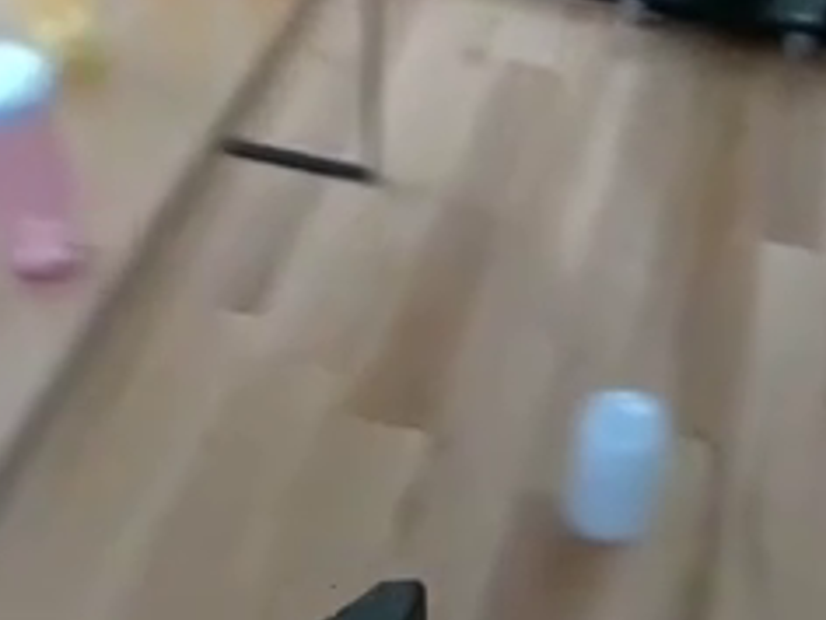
Suppose the robot wants the white bottle at (617, 471) to leave its view as fast as possible. Should it rotate the camera right or left? left
Which side of centre would the white bottle at (617, 471) appear on in a copy of this photo wrongly mirrored left-to-right once, left or right? left
